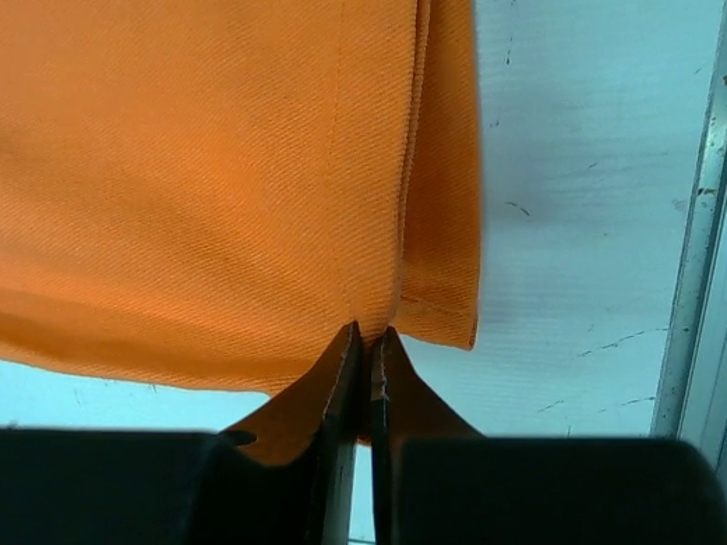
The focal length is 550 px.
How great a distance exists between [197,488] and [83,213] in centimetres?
20.5

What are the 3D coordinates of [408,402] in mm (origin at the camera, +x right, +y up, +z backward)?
(7, -21, -90)

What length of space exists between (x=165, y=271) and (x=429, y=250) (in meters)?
0.10

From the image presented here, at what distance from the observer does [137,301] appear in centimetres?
22.1

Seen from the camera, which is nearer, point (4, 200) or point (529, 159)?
point (529, 159)

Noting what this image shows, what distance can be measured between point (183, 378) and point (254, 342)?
0.04 meters

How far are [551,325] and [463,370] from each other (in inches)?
1.62

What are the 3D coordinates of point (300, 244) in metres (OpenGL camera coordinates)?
(-0.021, 0.009, -0.185)

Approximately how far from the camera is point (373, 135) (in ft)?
0.51

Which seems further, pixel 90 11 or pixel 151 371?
pixel 151 371

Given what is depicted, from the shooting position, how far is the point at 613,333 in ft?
0.64

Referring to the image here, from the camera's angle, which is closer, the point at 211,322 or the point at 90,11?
the point at 90,11

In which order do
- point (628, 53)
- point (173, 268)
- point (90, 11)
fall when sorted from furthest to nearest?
1. point (173, 268)
2. point (90, 11)
3. point (628, 53)

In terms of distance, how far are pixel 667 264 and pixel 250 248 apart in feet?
0.47

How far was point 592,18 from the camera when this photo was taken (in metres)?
0.14

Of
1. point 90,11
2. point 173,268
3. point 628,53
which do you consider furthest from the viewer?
point 173,268

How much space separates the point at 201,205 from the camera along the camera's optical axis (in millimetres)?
196

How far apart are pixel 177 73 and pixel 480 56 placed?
0.314 ft

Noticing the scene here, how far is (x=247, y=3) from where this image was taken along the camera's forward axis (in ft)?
0.53

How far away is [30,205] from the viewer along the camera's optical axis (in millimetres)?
215

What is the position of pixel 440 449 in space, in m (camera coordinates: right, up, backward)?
(0.005, -0.011, -0.034)

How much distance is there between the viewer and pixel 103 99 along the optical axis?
7.50 inches

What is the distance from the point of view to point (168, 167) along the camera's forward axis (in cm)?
19.4
